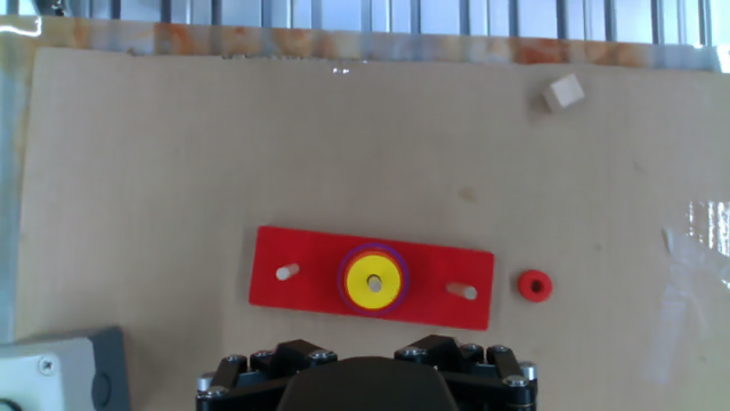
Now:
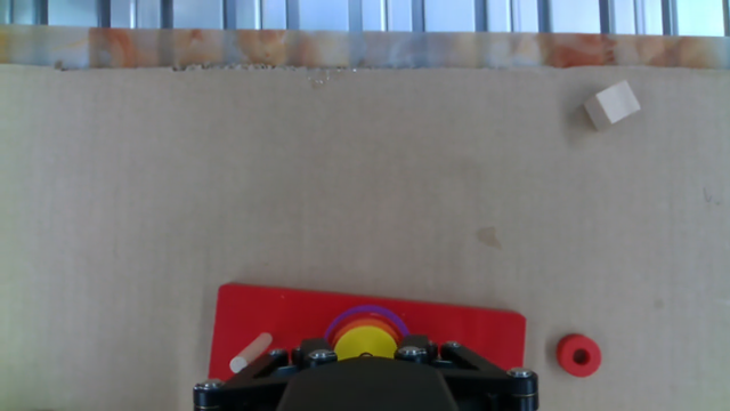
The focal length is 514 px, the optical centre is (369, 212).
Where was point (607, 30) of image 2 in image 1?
[562, 36]
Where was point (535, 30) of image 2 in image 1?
[506, 34]
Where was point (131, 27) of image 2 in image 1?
[187, 23]
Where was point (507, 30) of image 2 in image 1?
[484, 34]
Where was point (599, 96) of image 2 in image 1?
[553, 86]
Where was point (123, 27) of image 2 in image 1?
[181, 23]
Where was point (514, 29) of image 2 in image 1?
[490, 33]
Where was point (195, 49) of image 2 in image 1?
[239, 42]
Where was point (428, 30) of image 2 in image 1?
[423, 32]
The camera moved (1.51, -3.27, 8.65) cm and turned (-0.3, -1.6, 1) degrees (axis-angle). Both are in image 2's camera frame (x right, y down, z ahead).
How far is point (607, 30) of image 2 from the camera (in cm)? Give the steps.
Match in image 1: (562, 36)
Lens distortion: small
Without the rotation = (562, 36) rotated by (0.3, 1.6, -1) degrees = (576, 28)
Shift in x = 576 - 607 = -31 px
Pixels from centre = 576 - 369 = 207 px
Depth = (focal length * move right - pixels from centre * move ahead) / shift = (514 * 1.51 - 207 * 8.65) / (-31) = (776.14 - 1790.55) / (-31) = -1014.41 / (-31) = 32.7 cm
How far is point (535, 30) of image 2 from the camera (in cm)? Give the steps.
Match in image 1: (506, 34)
Lens distortion: small
Without the rotation = (506, 34) rotated by (0.3, 1.6, -1) degrees = (519, 27)
Shift in x = 519 - 535 = -16 px
Pixels from centre = 519 - 369 = 150 px
Depth = (focal length * move right - pixels from centre * move ahead) / shift = (514 * 1.51 - 150 * 8.65) / (-16) = (776.14 - 1297.5) / (-16) = -521.36 / (-16) = 32.6 cm
